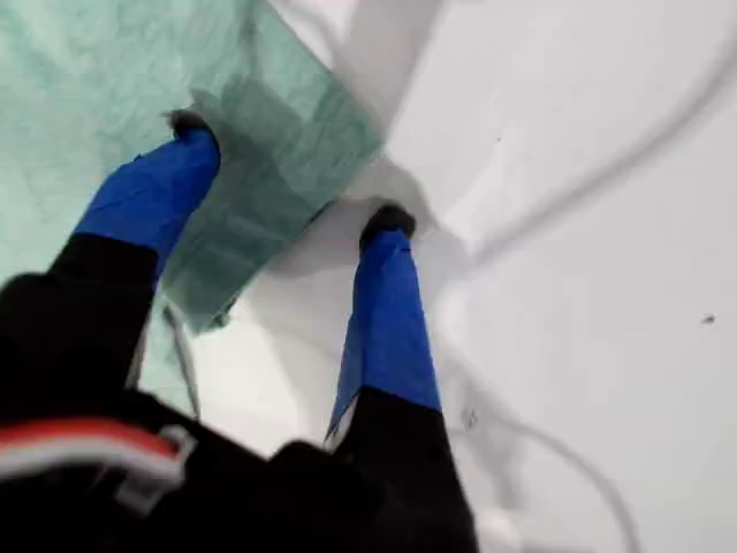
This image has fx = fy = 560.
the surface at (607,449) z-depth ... 213 millimeters
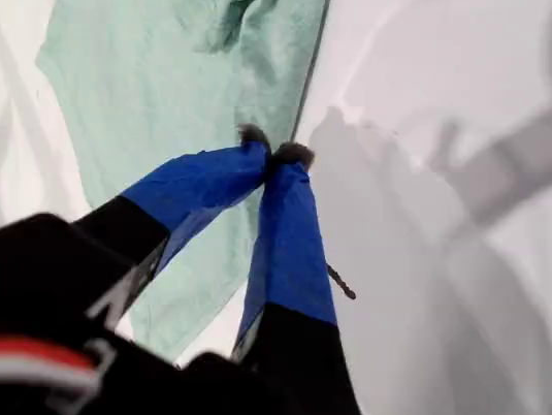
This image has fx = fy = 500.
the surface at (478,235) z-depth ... 173 millimeters
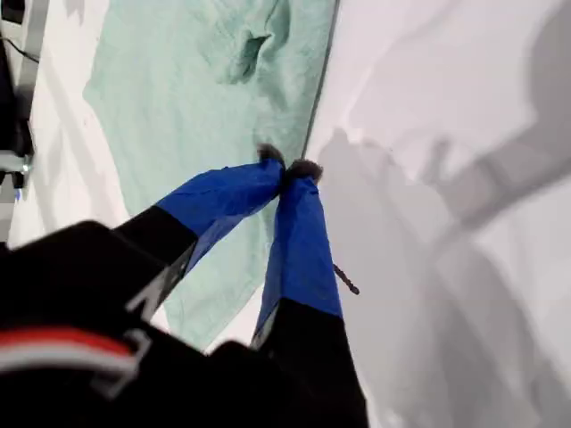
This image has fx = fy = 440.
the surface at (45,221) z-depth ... 551 millimeters
